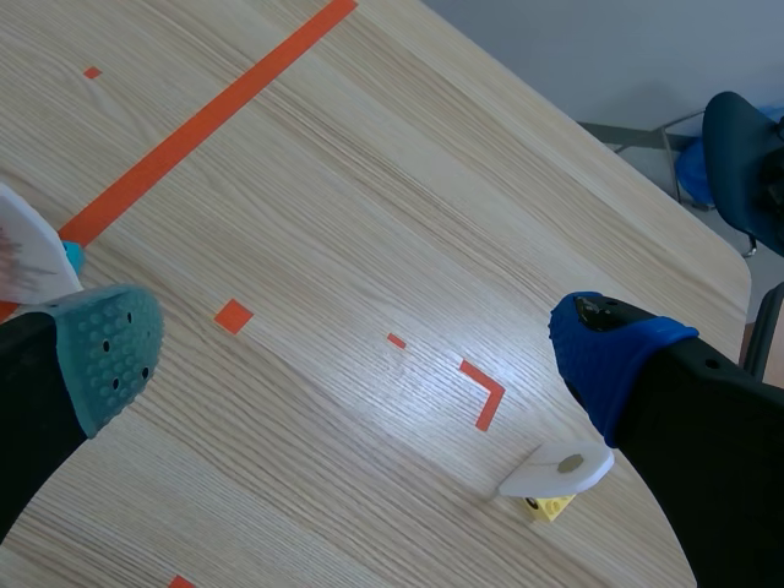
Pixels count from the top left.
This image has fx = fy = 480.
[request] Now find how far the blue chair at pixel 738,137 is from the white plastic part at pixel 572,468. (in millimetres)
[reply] 1312
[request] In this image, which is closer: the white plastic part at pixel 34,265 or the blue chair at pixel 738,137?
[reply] white plastic part
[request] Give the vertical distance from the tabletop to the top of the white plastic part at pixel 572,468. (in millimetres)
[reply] 85
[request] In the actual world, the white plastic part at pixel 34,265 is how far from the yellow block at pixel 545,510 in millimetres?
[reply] 365
